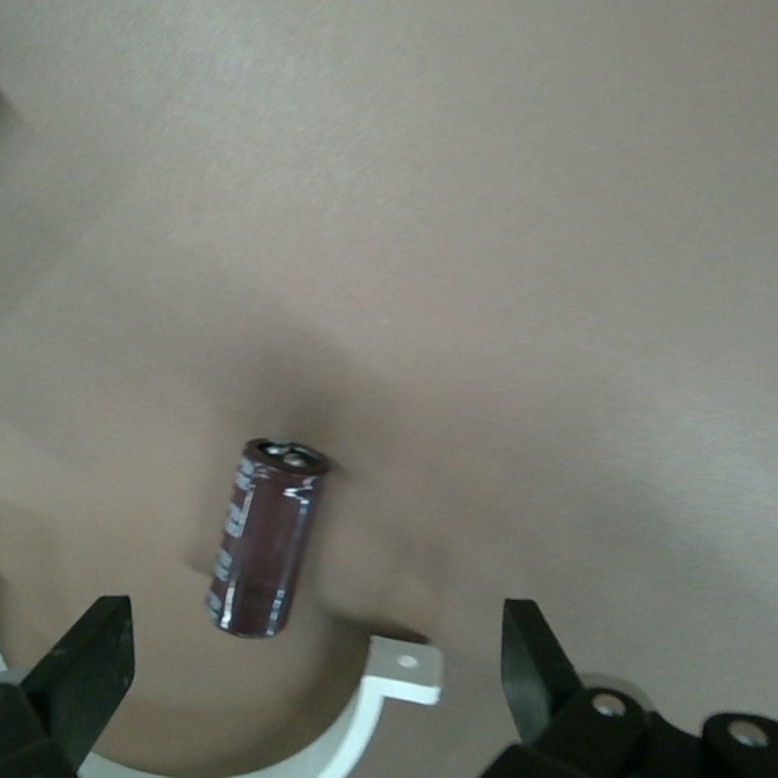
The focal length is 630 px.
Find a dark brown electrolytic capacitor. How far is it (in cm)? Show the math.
Location: (266, 535)
Opposite edges: (235, 636), (291, 443)
Apparent span = √((291 - 235)² + (636 - 443)²) = 201 px
Physical span ≈ 6.7 cm
Depth = focal length × physical span / apparent span = 630 × 6.7 / 201 = 21.0 cm
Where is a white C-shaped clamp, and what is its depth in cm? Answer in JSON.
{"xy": [394, 681], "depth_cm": 21.0}
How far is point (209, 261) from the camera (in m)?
0.21
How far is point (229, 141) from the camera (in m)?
0.20
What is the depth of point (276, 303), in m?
0.21
